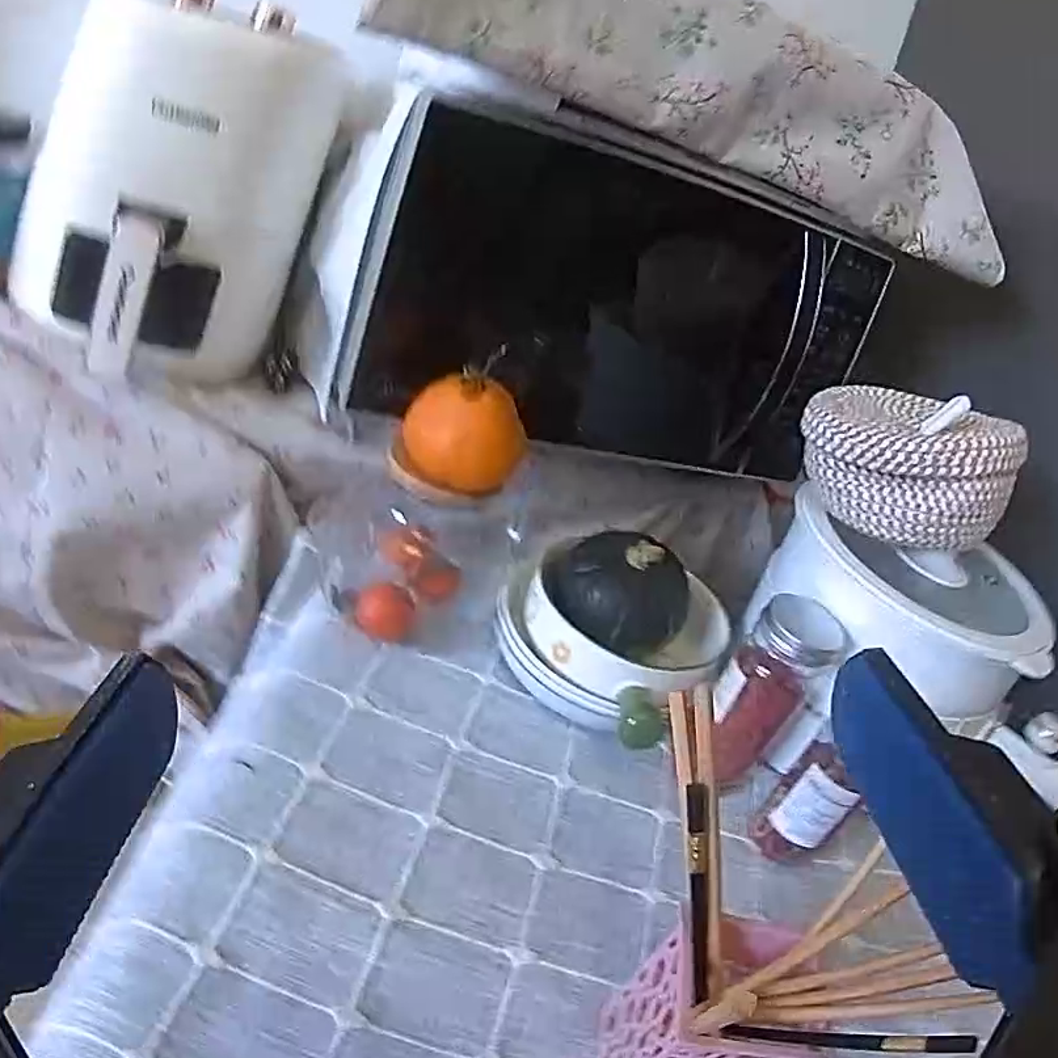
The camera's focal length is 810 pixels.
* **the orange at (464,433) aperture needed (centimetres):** 8.4
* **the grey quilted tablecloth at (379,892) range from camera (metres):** 0.381
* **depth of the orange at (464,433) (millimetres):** 515
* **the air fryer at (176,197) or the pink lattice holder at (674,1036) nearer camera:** pink lattice holder
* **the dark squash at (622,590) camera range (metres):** 0.554
